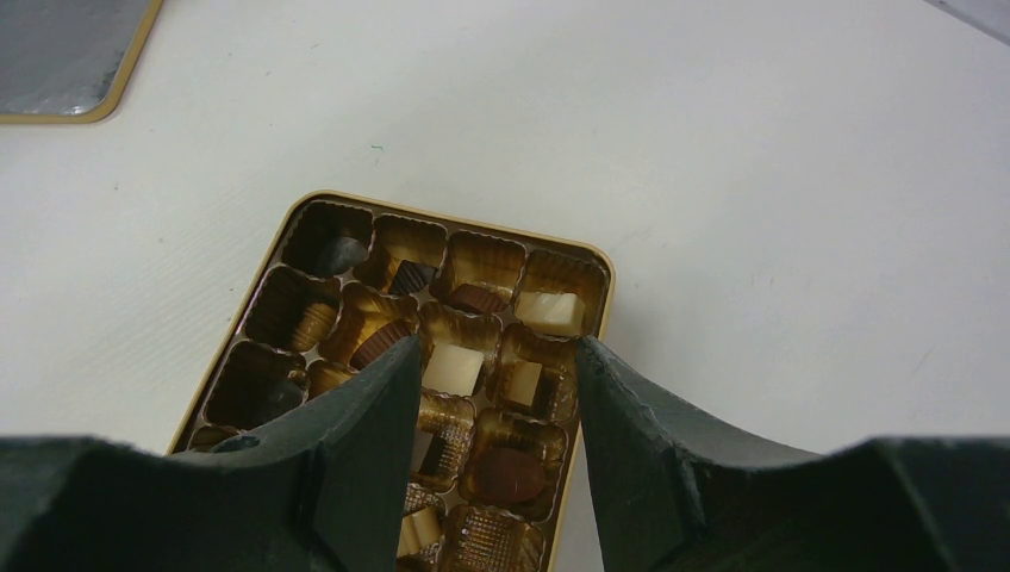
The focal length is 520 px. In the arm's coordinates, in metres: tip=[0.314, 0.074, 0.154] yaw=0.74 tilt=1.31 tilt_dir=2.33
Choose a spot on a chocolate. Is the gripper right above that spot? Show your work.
Chocolate: pixel (472, 298)
Where the gripper would land: (509, 416)
Gap right in the picture: about -0.020 m
Gap up in the picture: about 0.063 m
Picture right, in the arm's axes = (cos(yaw), sin(yaw)) = (cos(0.74), sin(0.74)) = (0.738, 0.674)
Picture up, in the arm's axes = (-sin(yaw), cos(yaw)) = (-0.674, 0.738)
Move = gap right * picture right + gap up * picture up = -0.020 * (0.738, 0.674) + 0.063 * (-0.674, 0.738) = (-0.057, 0.033) m
Target = tip + move = (0.314, 0.074) + (-0.057, 0.033) = (0.257, 0.107) m
Length of the move = sqrt((-0.057)^2 + 0.033^2) = 0.066 m
Lined up (within 0.02 m)? 0.066 >= 0.02, so no
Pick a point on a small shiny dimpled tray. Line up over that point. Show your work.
Small shiny dimpled tray: pixel (380, 273)
Where the gripper would land: (509, 416)
Gap right in the picture: about -0.072 m
Gap up in the picture: about 0.080 m
Picture right, in the arm's axes = (cos(yaw), sin(yaw)) = (cos(0.74), sin(0.74)) = (0.738, 0.674)
Picture up, in the arm's axes = (-sin(yaw), cos(yaw)) = (-0.674, 0.738)
Move = gap right * picture right + gap up * picture up = -0.072 * (0.738, 0.674) + 0.080 * (-0.674, 0.738) = (-0.107, 0.011) m
Target = tip + move = (0.314, 0.074) + (-0.107, 0.011) = (0.207, 0.085) m
Length of the move = sqrt((-0.107)^2 + 0.011^2) = 0.108 m
Lined up to begin with (within 0.02 m)? 0.108 >= 0.02, so no
